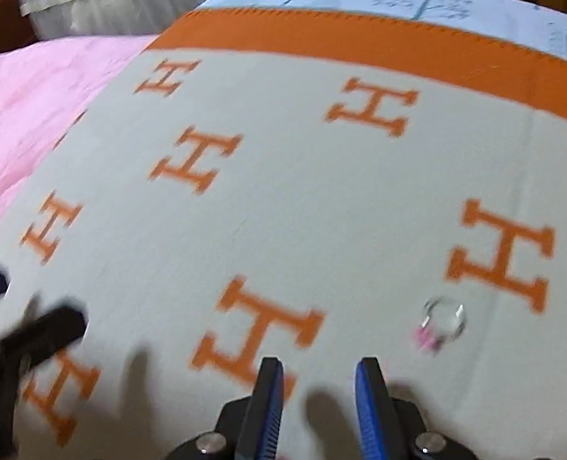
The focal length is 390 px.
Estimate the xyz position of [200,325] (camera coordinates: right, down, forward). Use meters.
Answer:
(-0.037, 0.041, 0.163)

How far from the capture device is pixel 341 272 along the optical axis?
0.529 ft

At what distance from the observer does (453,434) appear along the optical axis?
0.115m

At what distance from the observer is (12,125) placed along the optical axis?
65.7 centimetres

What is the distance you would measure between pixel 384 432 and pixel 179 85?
0.905 feet

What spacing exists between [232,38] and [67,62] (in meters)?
0.673

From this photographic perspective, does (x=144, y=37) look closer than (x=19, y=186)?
No

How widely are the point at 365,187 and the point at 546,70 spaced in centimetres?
17.2

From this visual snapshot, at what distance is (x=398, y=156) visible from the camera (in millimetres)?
189

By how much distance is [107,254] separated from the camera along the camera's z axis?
0.657 ft

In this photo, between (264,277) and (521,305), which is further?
(264,277)

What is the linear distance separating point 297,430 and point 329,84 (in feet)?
0.653

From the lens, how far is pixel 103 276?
193mm

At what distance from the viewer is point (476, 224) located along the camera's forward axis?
15.8 cm

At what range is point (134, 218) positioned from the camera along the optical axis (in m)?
0.209

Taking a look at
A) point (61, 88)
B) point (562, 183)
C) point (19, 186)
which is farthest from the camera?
point (61, 88)

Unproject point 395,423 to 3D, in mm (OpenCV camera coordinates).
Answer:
(26, 46, 81)

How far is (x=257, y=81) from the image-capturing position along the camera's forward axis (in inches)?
10.00

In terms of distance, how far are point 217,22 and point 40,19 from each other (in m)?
2.123

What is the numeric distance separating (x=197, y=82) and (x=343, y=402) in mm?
242

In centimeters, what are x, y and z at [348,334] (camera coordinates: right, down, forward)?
(2.5, 4.1, 14.6)

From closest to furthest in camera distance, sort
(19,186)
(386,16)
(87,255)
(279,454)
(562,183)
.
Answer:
(279,454) → (562,183) → (87,255) → (386,16) → (19,186)
